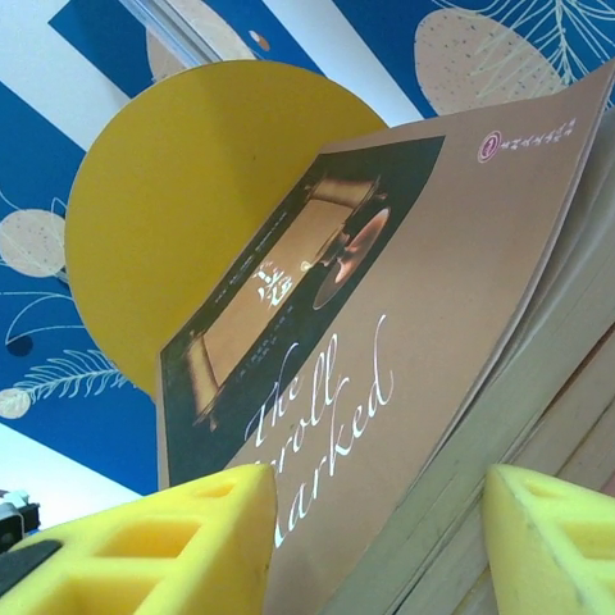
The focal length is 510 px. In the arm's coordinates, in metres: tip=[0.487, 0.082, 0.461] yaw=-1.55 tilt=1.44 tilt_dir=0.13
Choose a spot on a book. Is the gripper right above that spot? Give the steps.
Book: at (434, 278)
Spot straight below the gripper: (381, 487)
Error right in the image ≈ 0.024 m
Error up in the image ≈ 0.035 m
Image right, in the arm's axes = (cos(yaw), sin(yaw)) = (cos(-1.55), sin(-1.55)) = (0.021, -1.000)
Image up, in the arm's axes = (-sin(yaw), cos(yaw)) = (1.000, 0.021)
Move = error right * image right + error up * image up = 0.024 * (0.021, -1.000) + 0.035 * (1.000, 0.021) = (0.036, -0.023) m
Target = tip + move = (0.487, 0.082) + (0.036, -0.023) = (0.523, 0.059) m
Length of the move = sqrt(0.036^2 + (-0.023)^2) = 0.043 m
Lined up (within 0.02 m)? 0.043 >= 0.02, so no
